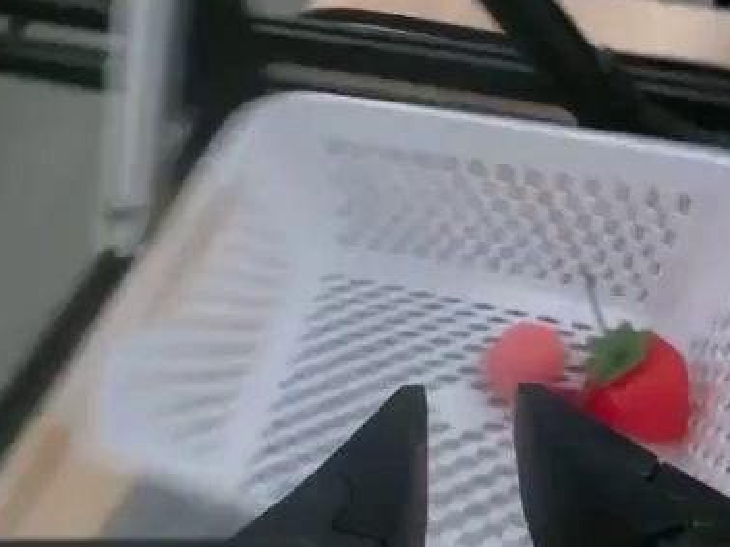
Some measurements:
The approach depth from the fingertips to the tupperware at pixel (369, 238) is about 6.8 in.
